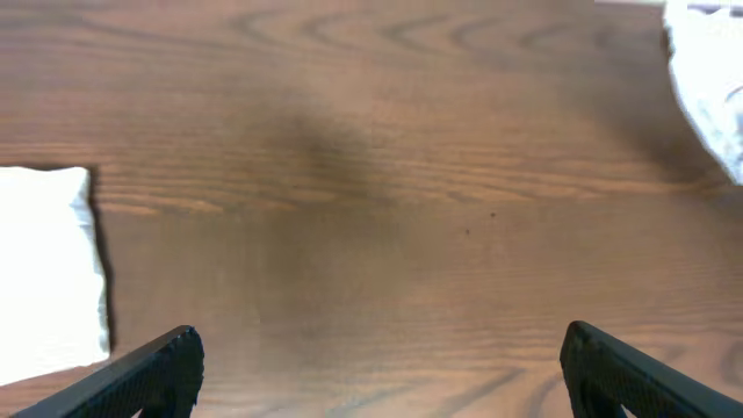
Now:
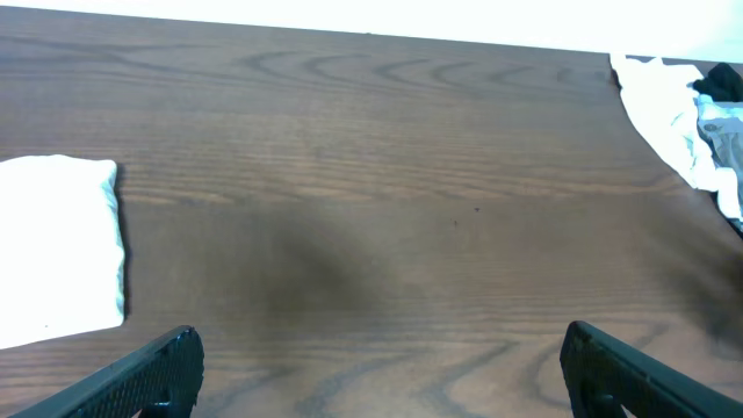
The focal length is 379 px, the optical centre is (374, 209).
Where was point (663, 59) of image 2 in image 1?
[732, 10]
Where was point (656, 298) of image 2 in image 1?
[676, 319]
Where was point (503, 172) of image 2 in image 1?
[525, 167]
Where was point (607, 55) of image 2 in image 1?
[662, 7]
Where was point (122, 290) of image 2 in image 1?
[105, 322]
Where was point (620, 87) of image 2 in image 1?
[671, 52]
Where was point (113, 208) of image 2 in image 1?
[87, 226]
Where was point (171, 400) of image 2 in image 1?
on the gripper
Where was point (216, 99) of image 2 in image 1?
[199, 76]
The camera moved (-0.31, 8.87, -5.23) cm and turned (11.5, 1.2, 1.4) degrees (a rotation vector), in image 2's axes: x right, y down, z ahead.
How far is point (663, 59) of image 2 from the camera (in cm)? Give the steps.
In image 1: (732, 10)
Lens distortion: small
Corrected for the turn = (732, 10) rotated by (-11.5, -1.2, -1.4) degrees = (686, 94)
Shift in y = 94 − 59 = 35 px
Pixels from centre = 94 − 209 = -115 px
Depth = (focal length × move down − pixels from centre × move ahead) ÷ shift = (379 × 8.87 − (-115) × (-5.23)) ÷ 35 = (3361.73 − 601.45) ÷ 35 = 2760.28 ÷ 35 = 78.9 cm
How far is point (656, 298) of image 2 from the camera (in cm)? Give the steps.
In image 1: (676, 319)
Lens distortion: small
Corrected for the turn = (676, 319) rotated by (-11.5, -1.2, -1.4) degrees = (691, 397)
Shift in y = 397 − 298 = 99 px
Pixels from centre = 397 − 209 = 188 px
Depth = (focal length × move down − pixels from centre × move ahead) ÷ shift = (379 × 8.87 − 188 × (-5.23)) ÷ 99 = (3361.73 − (-983.24)) ÷ 99 = 4344.97 ÷ 99 = 43.9 cm
